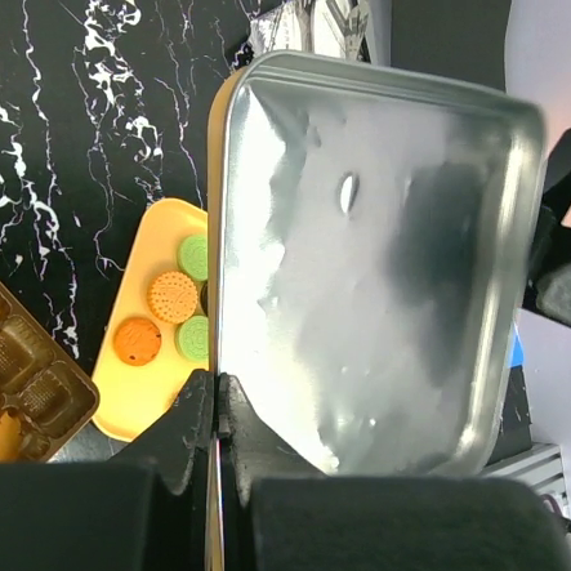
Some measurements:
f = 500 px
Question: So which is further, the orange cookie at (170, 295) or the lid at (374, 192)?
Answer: the orange cookie

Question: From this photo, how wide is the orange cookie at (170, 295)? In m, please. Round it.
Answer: around 0.05 m

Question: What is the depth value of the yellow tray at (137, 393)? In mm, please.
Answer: around 432 mm

